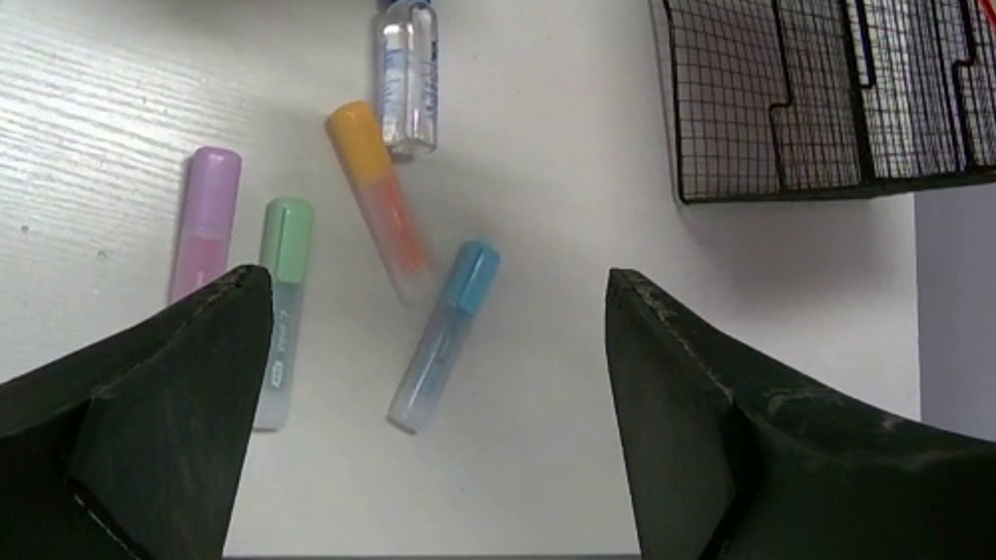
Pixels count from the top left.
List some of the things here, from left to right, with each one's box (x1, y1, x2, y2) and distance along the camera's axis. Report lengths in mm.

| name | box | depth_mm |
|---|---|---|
| pink capped tube | [169, 147, 241, 303] | 388 |
| orange capped tube | [327, 102, 432, 305] | 436 |

